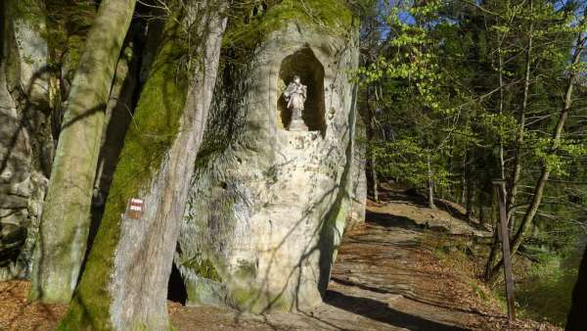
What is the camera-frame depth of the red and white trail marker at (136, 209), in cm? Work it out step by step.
Opposite edges: (135, 198), (135, 219)
True size across the line of sight ~ 22.6 cm
Size in pixels = 219 - 198 = 21 px
Focal length ~ 420 px
Distance = focal length * true size / size in pixels = 420 * 22.6 / 21 = 452.0 cm
